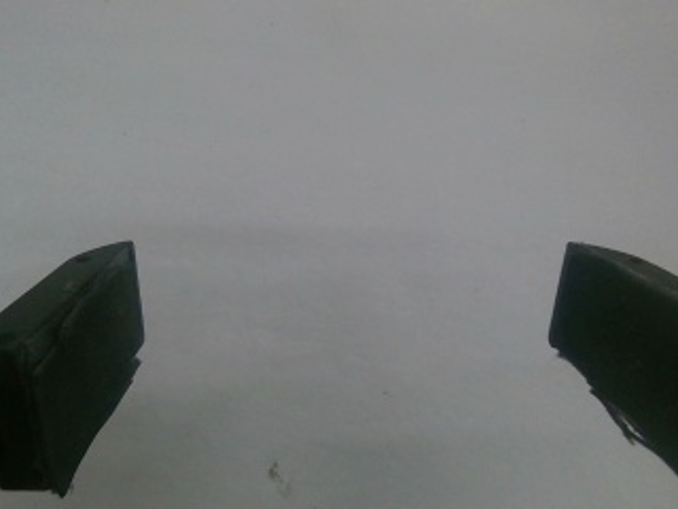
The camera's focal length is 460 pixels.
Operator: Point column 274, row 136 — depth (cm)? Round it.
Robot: About 21 cm
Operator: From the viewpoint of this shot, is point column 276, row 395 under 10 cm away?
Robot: No
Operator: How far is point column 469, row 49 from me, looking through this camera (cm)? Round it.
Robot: About 29 cm
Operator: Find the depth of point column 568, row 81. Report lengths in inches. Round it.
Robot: About 12 in
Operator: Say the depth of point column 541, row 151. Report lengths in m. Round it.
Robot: About 0.24 m
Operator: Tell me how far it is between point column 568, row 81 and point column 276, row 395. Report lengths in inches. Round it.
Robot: About 11 in
